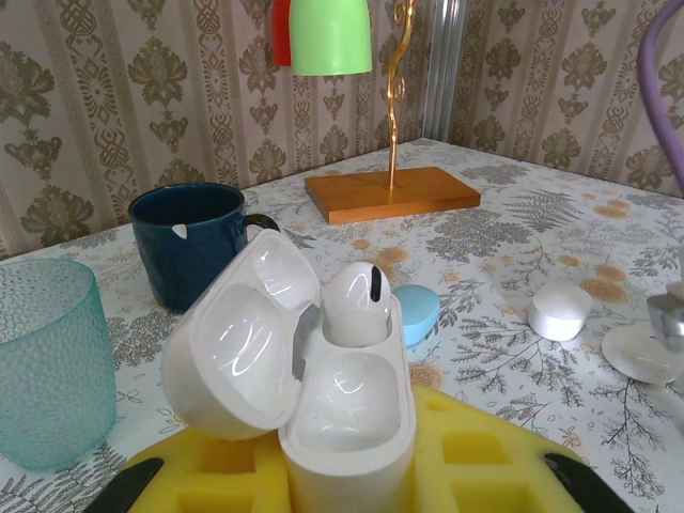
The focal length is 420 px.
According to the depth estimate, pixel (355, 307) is 3.3 inches from the camera.
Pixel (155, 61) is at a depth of 18.4 inches.
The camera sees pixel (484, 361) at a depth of 12.1 inches.
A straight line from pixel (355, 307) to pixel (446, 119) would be 34.3 inches long.
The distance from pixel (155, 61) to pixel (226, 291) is 19.8 inches.
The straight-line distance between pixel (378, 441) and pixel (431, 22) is 34.7 inches.
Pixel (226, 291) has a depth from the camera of 2.6 inches.
